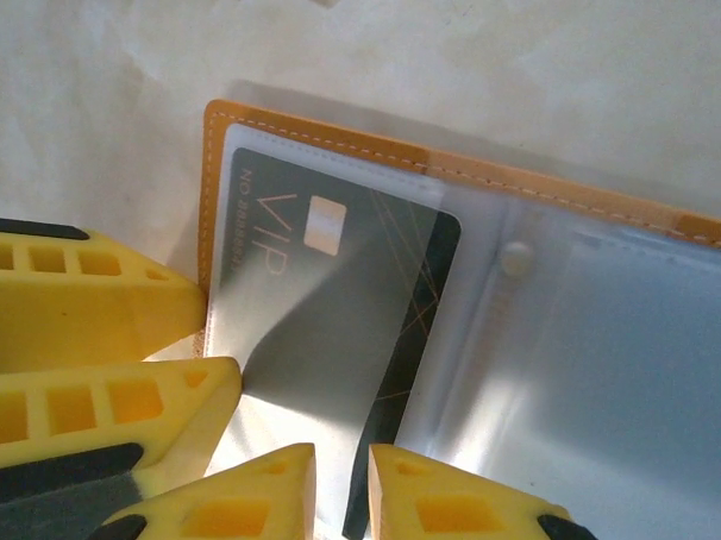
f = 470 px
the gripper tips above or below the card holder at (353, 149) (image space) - below
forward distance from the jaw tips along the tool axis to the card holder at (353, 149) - 1.3 inches
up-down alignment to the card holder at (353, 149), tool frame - up 2.2 inches
